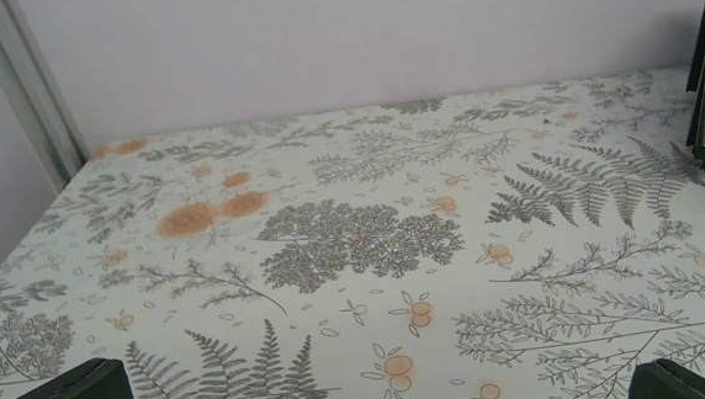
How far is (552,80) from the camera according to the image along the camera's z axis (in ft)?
1.57

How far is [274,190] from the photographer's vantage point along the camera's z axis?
0.39 meters

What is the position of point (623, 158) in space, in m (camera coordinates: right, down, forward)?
(0.186, -0.028, 0.358)

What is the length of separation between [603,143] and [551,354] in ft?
0.66

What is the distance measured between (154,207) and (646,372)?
0.36 meters

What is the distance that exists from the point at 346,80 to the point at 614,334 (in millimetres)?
320

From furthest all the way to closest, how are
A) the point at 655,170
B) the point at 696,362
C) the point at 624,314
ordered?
the point at 655,170
the point at 624,314
the point at 696,362

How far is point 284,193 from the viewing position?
15.14 inches

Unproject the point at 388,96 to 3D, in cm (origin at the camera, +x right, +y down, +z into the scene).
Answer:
(3.4, -9.4, 48.9)

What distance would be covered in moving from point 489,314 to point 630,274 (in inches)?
3.08

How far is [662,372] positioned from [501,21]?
416mm

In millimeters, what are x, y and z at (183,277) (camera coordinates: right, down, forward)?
(-101, 47, 323)

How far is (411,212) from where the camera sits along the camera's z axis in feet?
1.13

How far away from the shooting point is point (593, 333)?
242 mm

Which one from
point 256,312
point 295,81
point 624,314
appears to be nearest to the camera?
point 624,314

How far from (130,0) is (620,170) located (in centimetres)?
40.1

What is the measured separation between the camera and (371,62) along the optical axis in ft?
1.55

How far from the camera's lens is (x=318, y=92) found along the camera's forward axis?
0.49 m

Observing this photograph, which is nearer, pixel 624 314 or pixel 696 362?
pixel 696 362

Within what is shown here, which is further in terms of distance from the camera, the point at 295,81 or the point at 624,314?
the point at 295,81

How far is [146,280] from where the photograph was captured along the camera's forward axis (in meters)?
0.33

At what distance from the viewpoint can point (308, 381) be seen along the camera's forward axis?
9.66 inches
